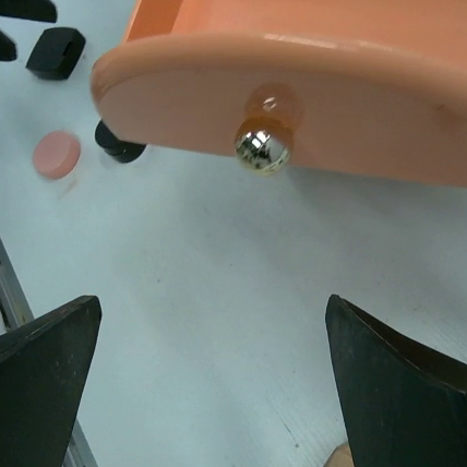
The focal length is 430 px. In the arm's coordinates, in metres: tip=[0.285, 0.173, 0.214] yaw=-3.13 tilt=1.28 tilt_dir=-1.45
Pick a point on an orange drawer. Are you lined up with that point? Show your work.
Orange drawer: pixel (339, 73)
Where the gripper would land if lowered vertically: (312, 372)
Error right in the picture ~ 0.053 m
Error up in the picture ~ 0.056 m
Picture right, in the arm's axes = (cos(yaw), sin(yaw)) = (cos(-3.13), sin(-3.13)) = (-1.000, -0.012)
Picture up, in the arm's axes = (-sin(yaw), cos(yaw)) = (0.012, -1.000)
Move = error right * picture right + error up * picture up = 0.053 * (-1.000, -0.012) + 0.056 * (0.012, -1.000) = (-0.052, -0.057) m
Goal = tip + move = (0.285, 0.173) + (-0.052, -0.057) = (0.233, 0.116) m
Distance to move = sqrt((-0.052)**2 + (-0.057)**2) = 0.077 m
Lined up (within 0.02 m)? 0.077 >= 0.02, so no
